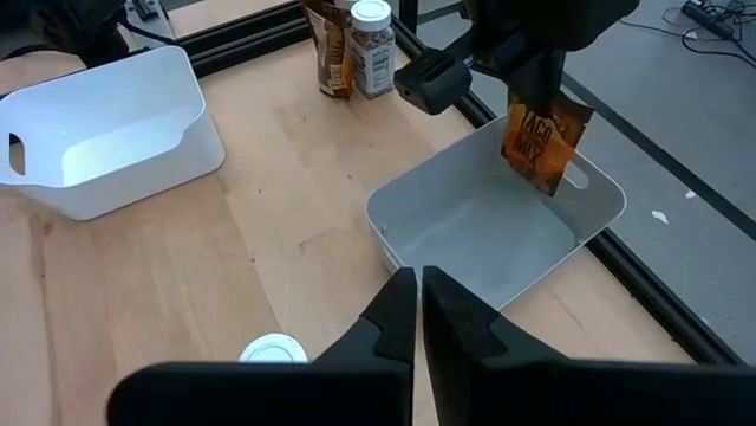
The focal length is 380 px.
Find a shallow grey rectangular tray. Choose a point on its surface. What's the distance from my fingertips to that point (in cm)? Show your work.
Where the fingertips would meet: pixel (416, 279), depth ≈ 10.9 cm
Shallow grey rectangular tray: pixel (461, 218), depth ≈ 40.1 cm
Forward = object depth - fingertip depth = 40.1 - 10.9 = 29.2 cm
Right of the fingertips ≈ 7.5 cm
Down from the fingertips ≈ -1.5 cm
Straight-line distance = √(forward² + right² + down²) = √(29.2² + 7.5² + (-1.5)²) = 30.2 cm
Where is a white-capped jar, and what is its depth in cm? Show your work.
Location: (373, 37)
Edges: (351, 49), (393, 49)
Apparent size = 393 - 351 = 42 px
True size ≈ 5.1 cm
Distance from the camera = focal length × true size / apparent size = 380 × 5.1 / 42 = 46.1 cm
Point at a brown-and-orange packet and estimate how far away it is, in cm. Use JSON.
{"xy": [541, 137], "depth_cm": 32.3}
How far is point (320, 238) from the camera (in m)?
0.40
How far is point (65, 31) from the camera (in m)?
0.41
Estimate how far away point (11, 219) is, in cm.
41.7
